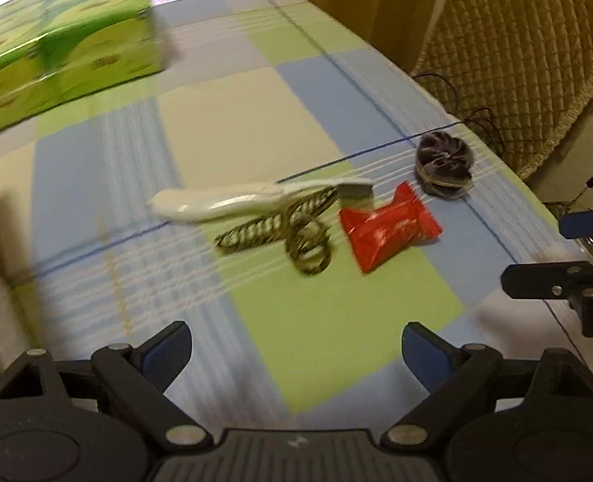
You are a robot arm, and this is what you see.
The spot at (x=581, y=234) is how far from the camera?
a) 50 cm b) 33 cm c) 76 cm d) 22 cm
d

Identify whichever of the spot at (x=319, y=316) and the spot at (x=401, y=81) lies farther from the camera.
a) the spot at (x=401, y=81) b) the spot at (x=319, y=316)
a

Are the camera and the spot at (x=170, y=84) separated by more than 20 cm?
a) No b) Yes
b

